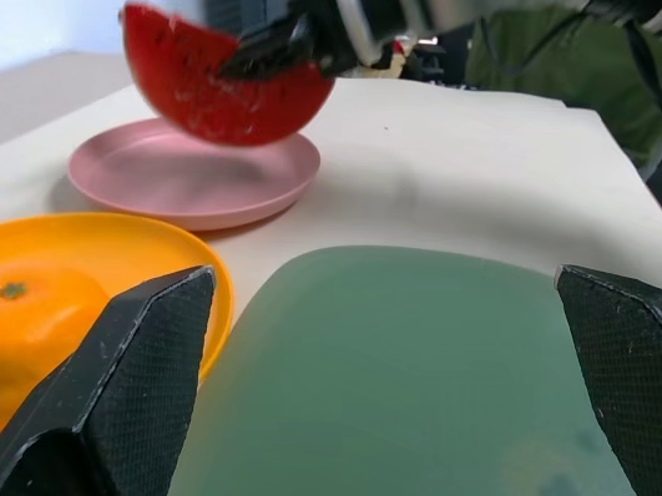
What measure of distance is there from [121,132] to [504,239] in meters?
0.33

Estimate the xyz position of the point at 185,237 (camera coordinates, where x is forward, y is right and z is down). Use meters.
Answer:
(0.303, -0.089, -0.007)

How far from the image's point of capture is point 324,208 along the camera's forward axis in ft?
1.24

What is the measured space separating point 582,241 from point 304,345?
0.23 m

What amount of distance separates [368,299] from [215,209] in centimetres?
14.0

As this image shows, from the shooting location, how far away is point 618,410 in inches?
3.11

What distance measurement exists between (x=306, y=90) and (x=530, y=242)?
0.20 m

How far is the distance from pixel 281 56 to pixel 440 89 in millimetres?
435

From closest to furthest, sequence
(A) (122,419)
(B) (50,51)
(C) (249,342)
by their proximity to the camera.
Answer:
(A) (122,419) < (C) (249,342) < (B) (50,51)

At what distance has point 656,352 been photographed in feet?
0.23

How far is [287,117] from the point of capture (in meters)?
0.38

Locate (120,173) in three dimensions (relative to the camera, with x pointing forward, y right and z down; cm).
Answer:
(39.3, -16.8, -5.9)

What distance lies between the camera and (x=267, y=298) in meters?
0.28

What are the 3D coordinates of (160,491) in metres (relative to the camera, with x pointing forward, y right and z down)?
(0.072, -0.025, 0.036)

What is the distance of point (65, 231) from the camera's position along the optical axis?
0.31 m

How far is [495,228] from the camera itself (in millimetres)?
363

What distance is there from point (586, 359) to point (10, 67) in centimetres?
82.6

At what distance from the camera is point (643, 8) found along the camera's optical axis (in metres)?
0.28

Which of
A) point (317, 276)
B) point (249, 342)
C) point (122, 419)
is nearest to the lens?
point (122, 419)

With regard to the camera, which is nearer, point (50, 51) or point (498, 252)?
point (498, 252)

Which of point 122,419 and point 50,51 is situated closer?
point 122,419

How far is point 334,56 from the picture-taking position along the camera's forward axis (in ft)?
1.06

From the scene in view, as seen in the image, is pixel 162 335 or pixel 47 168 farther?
pixel 47 168
